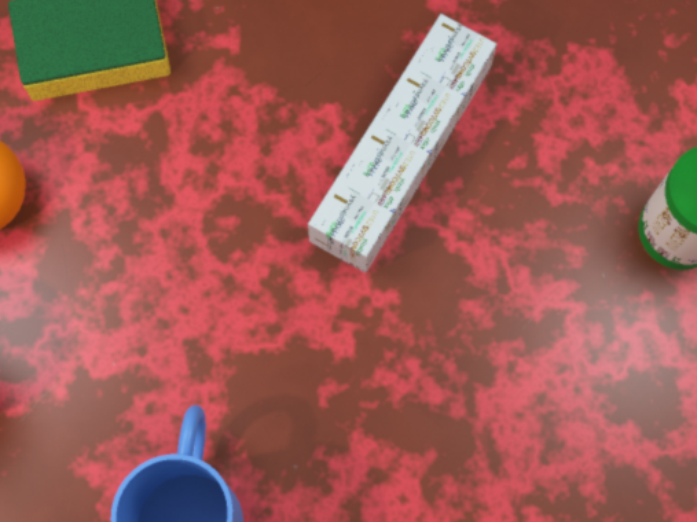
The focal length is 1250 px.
The box seen at (402, 143) has a depth from the camera of 88 centimetres.
The photo places the mug seen at (178, 510) at a depth of 84 centimetres.
The straight-line distance between the spot at pixel (336, 300) and the box seen at (402, 143) is 12 centimetres.
